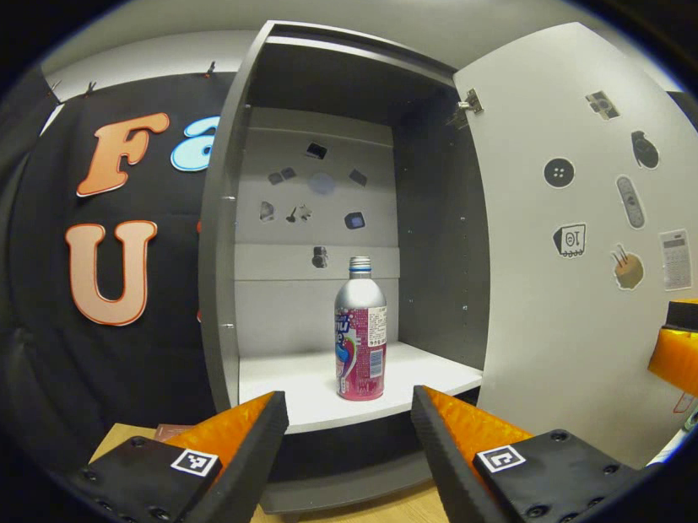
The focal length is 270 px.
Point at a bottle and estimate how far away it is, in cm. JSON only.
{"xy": [359, 299], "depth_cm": 31.1}
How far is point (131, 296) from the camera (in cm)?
53.0
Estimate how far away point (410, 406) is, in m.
0.30
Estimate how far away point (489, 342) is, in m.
0.35
